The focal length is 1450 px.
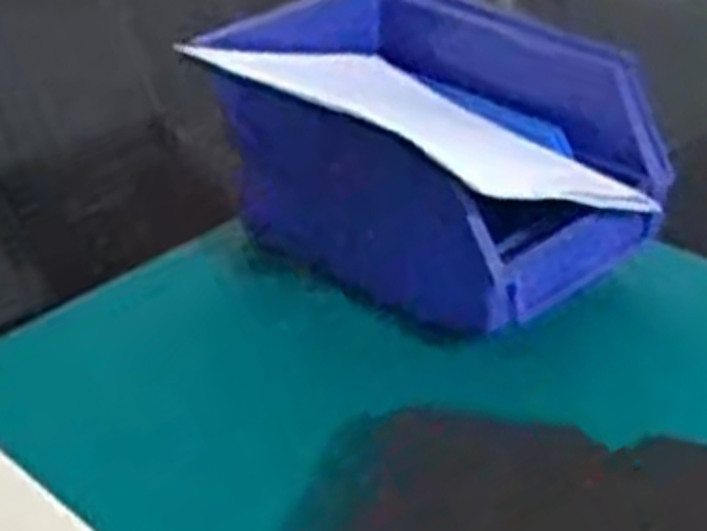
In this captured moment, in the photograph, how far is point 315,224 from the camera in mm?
755

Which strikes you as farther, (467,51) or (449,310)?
(467,51)

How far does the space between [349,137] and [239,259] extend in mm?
148

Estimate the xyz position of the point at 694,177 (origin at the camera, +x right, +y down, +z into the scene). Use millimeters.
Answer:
(341, -89, 1430)

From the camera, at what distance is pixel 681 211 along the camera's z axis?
1.46 metres

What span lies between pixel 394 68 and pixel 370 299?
137 mm

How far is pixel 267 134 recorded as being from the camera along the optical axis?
2.407ft

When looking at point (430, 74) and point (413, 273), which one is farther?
point (430, 74)

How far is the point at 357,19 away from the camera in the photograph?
2.762ft

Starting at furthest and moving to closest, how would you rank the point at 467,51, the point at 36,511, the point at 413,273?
the point at 467,51
the point at 413,273
the point at 36,511

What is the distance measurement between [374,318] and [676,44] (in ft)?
2.41

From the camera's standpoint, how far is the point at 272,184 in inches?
30.11

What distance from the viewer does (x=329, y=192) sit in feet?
2.40

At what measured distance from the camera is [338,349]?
2.553 feet

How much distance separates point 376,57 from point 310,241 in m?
0.13

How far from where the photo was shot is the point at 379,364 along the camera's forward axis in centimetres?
76.7

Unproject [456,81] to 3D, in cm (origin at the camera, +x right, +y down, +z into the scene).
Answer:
(5.8, -10.4, 82.2)

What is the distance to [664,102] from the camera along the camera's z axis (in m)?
1.44

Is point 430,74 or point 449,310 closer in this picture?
point 449,310

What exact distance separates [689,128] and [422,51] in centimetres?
65.6

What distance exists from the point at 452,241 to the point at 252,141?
12.7 centimetres

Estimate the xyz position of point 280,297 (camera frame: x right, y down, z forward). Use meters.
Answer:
(-0.039, 0.017, 0.794)

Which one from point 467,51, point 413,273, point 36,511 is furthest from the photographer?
point 467,51
